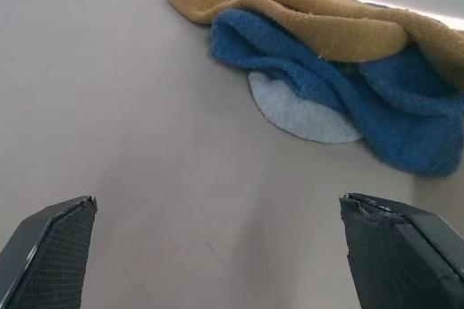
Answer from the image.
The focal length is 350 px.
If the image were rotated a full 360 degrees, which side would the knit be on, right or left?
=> right
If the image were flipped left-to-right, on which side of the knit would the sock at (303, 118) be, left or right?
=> right
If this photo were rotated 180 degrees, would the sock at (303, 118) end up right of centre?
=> no
